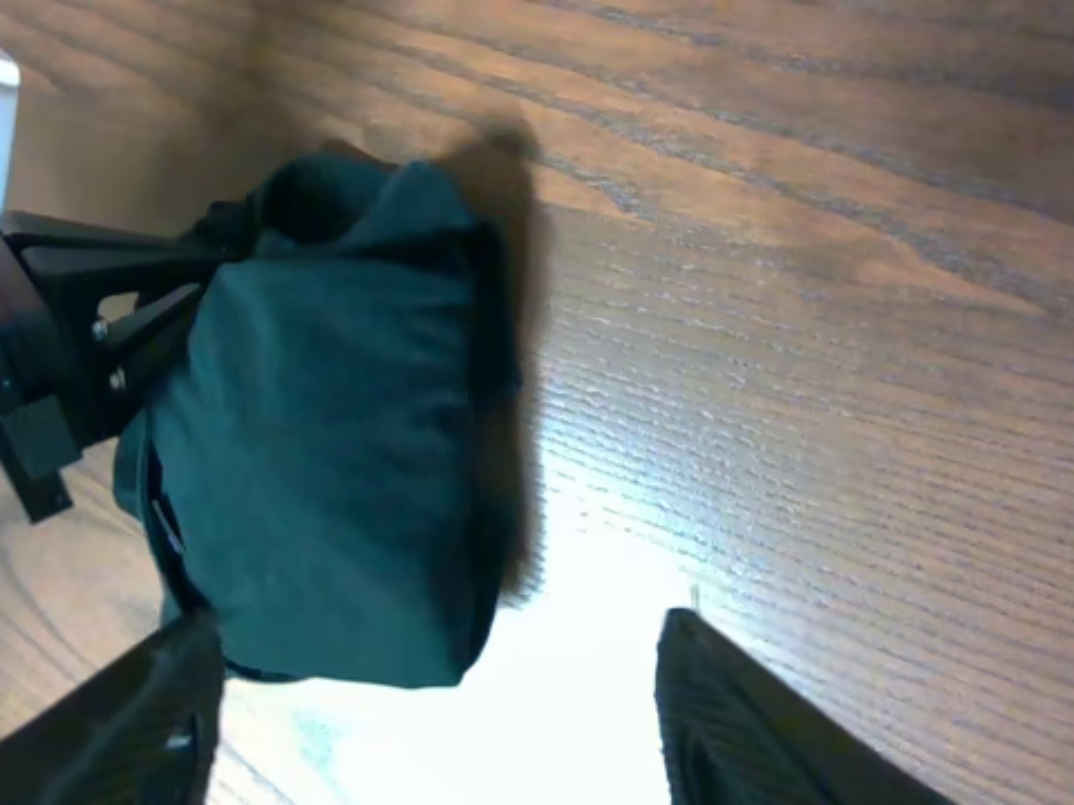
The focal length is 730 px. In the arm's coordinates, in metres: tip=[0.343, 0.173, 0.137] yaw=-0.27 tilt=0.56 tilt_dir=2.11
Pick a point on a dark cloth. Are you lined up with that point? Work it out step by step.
Dark cloth: at (298, 443)
Spot straight below the gripper: (636, 488)
Offset right in the picture ≈ -0.089 m
Offset up in the picture ≈ 0.015 m
Picture right, in the arm's axes = (cos(yaw), sin(yaw)) = (cos(-0.27), sin(-0.27)) = (0.964, -0.267)
Picture up, in the arm's axes = (-sin(yaw), cos(yaw)) = (0.267, 0.964)
Move = offset right × picture right + offset up × picture up = -0.089 × (0.964, -0.267) + 0.015 × (0.267, 0.964) = (-0.082, 0.038) m
Goal = tip + move = (0.343, 0.173) + (-0.082, 0.038) = (0.261, 0.211) m
Distance to move = √((-0.082)² + 0.038²) = 0.090 m
Lined up (within 0.02 m)? 0.090 ≥ 0.02, so no
